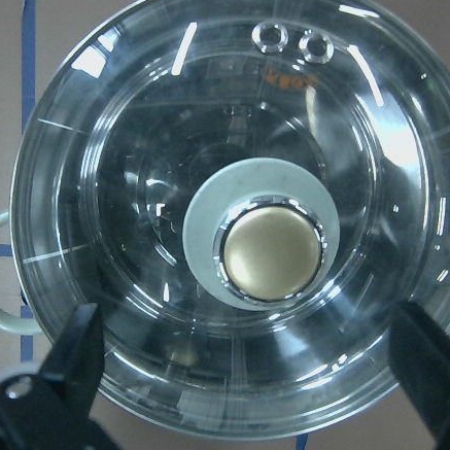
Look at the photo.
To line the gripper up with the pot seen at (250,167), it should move 0.5 cm right and 4.2 cm up.
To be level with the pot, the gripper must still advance 5.7 cm.
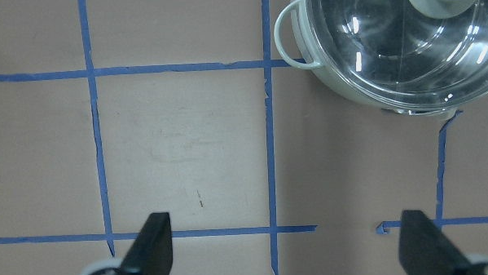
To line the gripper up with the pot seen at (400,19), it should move 15.3 cm right and 10.5 cm up.
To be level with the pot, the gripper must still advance 33.2 cm.
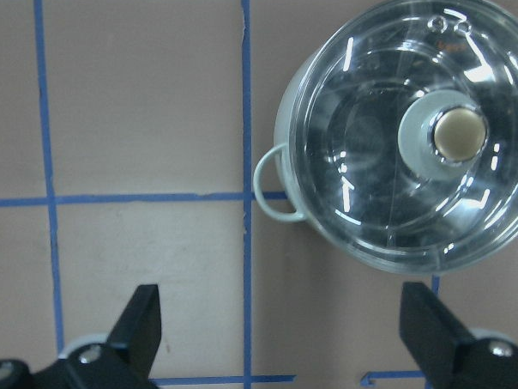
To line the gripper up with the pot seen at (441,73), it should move 16.9 cm right and 10.8 cm up.
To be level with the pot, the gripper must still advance 26.4 cm.
